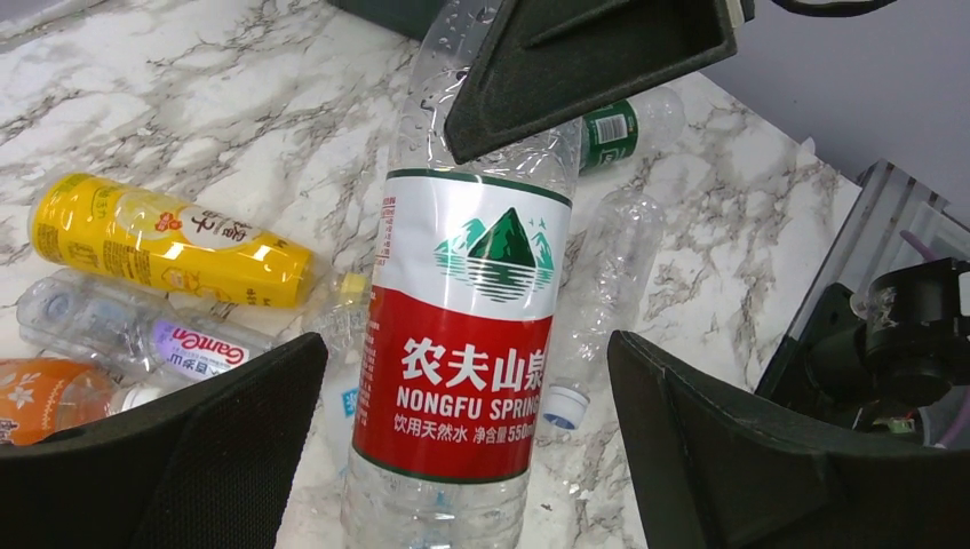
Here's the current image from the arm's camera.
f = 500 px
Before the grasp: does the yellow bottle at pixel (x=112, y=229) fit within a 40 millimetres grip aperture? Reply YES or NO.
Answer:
NO.
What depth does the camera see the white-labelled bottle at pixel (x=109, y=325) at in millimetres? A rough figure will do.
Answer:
320
